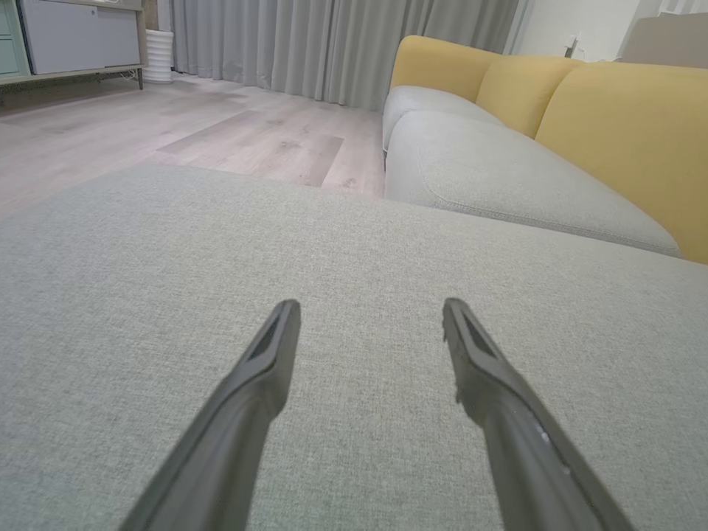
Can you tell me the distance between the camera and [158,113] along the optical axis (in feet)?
7.002

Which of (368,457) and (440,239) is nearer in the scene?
(368,457)

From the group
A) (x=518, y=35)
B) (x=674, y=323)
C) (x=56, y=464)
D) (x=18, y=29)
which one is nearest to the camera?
(x=56, y=464)

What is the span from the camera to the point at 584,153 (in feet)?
3.764

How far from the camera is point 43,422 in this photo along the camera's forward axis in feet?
0.544

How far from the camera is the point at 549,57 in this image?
1.683 m

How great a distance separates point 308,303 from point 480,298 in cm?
13.7

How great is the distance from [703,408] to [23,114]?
8.200 feet

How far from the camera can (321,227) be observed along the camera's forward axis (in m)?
0.356

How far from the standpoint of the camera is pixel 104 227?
30.8cm

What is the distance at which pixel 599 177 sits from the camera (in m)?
1.039

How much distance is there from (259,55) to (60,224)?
3739 millimetres

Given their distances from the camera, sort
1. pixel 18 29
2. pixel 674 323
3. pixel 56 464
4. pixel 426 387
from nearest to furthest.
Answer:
pixel 56 464 < pixel 426 387 < pixel 674 323 < pixel 18 29

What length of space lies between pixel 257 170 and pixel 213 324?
4.743 ft

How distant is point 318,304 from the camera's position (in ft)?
0.835

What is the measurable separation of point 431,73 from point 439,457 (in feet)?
9.426

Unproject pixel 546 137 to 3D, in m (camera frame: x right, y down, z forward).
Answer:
(0.788, -0.524, 1.445)

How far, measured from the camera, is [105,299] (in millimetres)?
233

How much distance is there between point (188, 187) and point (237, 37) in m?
3.709

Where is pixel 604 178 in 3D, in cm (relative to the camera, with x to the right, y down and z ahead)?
(72.8, -25.3, 101.1)

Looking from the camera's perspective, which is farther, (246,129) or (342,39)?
(342,39)

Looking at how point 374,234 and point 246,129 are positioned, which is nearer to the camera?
point 374,234

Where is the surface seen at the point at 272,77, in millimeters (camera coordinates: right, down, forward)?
(-776, -1801, 3518)
